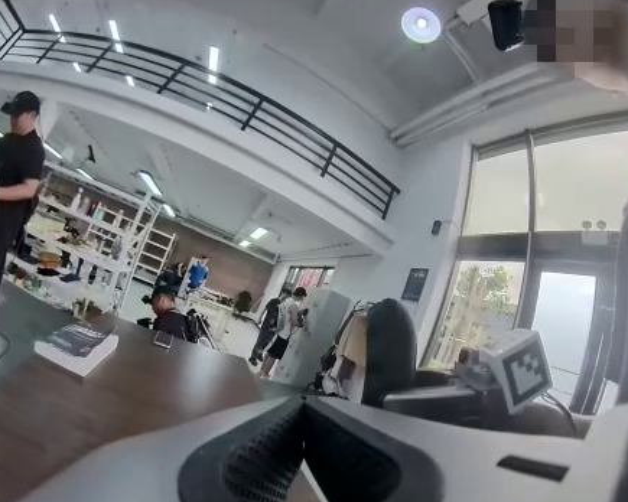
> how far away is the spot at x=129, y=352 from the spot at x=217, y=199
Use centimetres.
approx 390.5 cm
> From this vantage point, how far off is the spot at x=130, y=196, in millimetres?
It's roughly 2050 mm from the lens.
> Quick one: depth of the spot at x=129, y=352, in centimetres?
Looks like 59.0 cm.
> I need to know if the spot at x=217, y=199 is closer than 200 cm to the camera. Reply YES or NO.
NO
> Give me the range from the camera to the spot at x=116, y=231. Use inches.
Around 74.5 in.
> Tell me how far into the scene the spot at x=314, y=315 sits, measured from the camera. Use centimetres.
About 344.0 cm from the camera.
